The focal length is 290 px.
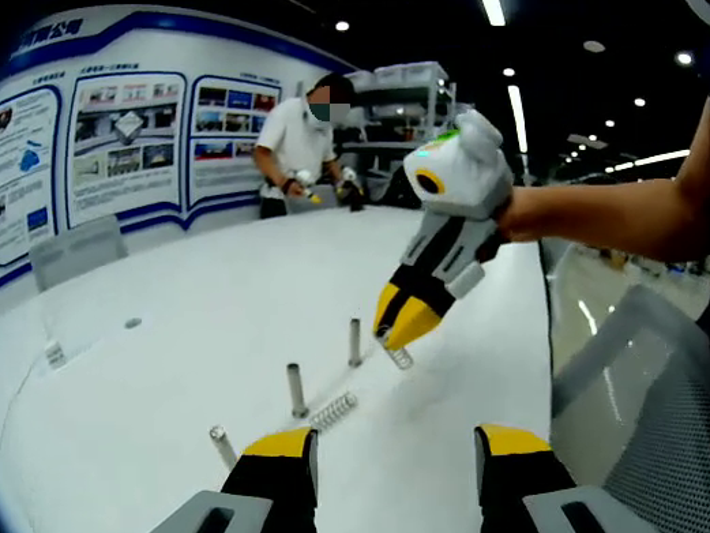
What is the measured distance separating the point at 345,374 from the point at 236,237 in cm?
80.7

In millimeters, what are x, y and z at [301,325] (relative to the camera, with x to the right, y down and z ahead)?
(-80, 85, 417)

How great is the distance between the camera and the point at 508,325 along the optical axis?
1.373 ft

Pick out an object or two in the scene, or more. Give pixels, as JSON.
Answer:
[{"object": "mesh chair", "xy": [682, 425]}]

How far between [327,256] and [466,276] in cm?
56.5

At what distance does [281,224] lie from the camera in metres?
1.195

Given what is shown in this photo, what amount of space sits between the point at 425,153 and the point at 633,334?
28.5cm

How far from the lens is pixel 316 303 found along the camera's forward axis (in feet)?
1.607

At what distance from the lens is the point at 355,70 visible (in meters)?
3.254

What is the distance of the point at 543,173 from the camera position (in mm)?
4382

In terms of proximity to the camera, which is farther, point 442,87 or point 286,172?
point 442,87

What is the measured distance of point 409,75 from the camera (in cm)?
204.5

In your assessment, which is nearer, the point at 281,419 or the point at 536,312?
the point at 281,419

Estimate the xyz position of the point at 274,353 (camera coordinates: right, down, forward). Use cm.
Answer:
(-10.4, 10.8, 34.6)

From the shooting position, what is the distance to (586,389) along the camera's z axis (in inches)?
9.09

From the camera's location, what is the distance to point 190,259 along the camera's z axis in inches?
28.95

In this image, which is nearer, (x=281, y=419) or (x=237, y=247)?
(x=281, y=419)

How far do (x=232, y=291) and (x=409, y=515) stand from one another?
0.489 metres
